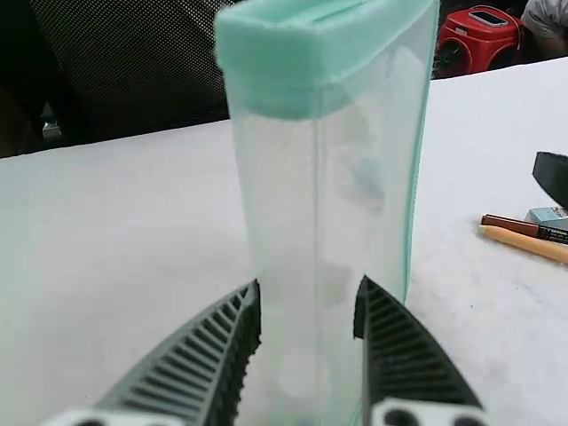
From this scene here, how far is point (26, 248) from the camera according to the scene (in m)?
0.34

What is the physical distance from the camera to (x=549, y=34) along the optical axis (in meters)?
1.17

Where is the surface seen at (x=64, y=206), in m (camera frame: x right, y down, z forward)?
(-0.205, -0.008, 0.373)

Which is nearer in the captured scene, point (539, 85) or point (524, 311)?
point (524, 311)

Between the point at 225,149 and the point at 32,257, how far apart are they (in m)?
0.20

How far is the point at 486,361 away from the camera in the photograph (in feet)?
0.78

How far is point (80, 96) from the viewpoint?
1.956ft

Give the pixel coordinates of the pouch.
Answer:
(328, 177)

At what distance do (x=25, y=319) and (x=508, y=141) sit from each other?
0.43 metres

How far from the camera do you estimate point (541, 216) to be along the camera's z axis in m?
0.31

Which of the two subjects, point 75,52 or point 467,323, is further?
point 75,52

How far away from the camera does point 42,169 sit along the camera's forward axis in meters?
0.42

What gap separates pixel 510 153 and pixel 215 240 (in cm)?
27.8

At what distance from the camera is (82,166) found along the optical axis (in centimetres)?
41.5

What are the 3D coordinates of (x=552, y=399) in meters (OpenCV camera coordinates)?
(0.147, 0.101, 0.219)

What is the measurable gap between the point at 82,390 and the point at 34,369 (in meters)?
0.04

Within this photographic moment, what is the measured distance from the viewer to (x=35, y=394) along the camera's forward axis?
247mm

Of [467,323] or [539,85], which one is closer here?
[467,323]
